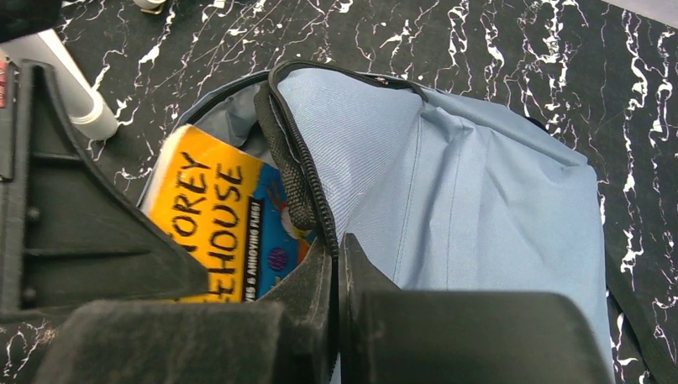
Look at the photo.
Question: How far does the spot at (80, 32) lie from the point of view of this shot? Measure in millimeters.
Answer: Around 415 mm.

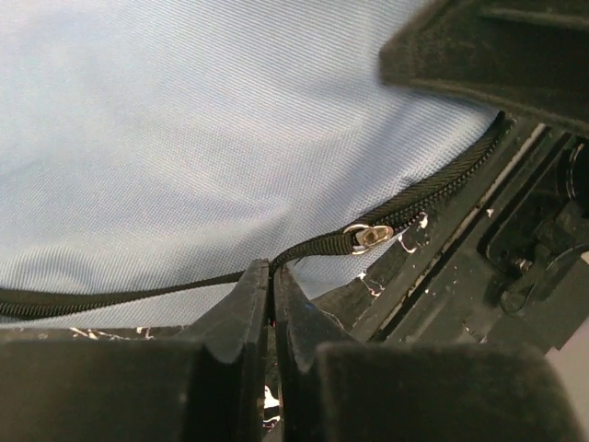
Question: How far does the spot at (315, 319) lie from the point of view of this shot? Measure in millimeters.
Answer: Around 90 mm.

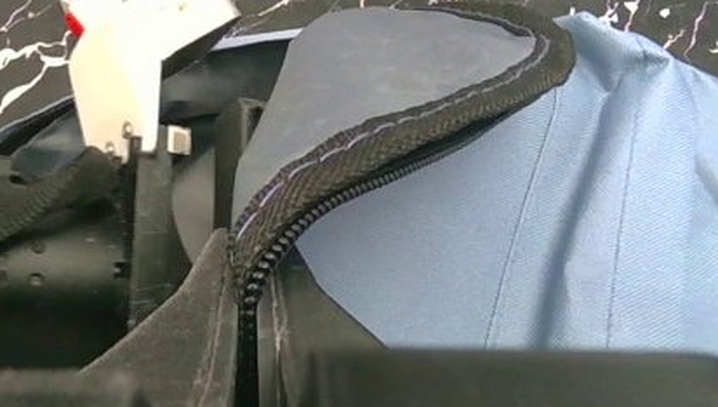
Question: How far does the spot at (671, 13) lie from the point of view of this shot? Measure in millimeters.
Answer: Around 503 mm.

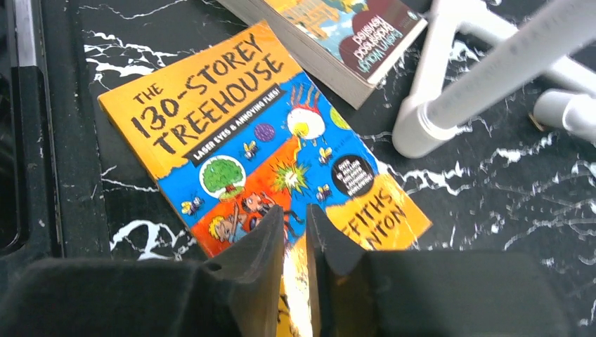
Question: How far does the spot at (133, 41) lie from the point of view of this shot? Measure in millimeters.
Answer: Around 235 mm.

